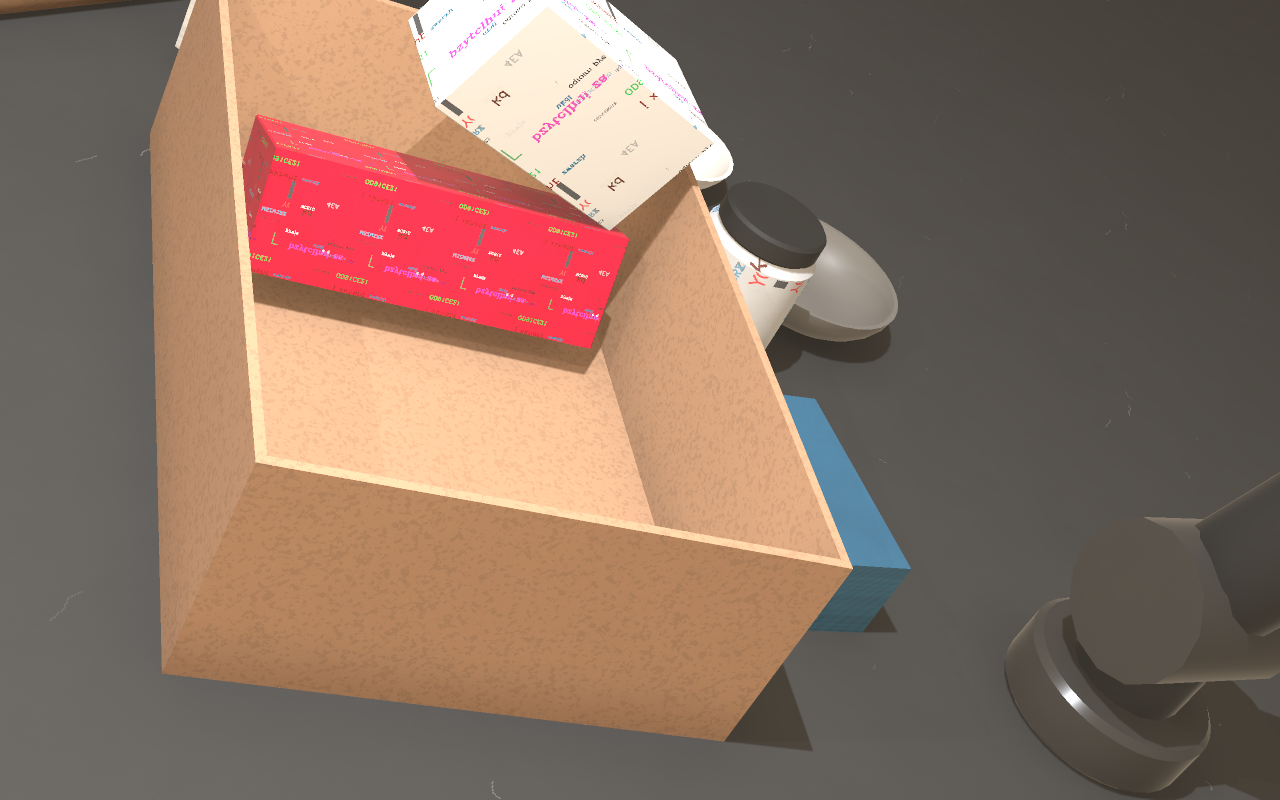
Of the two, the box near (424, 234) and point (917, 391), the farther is point (917, 391).
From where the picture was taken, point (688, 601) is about 73.3 centimeters away.
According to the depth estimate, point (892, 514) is 101.1 centimeters from the camera.
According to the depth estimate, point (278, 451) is 81.4 centimeters from the camera.
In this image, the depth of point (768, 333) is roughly 101.8 centimeters.
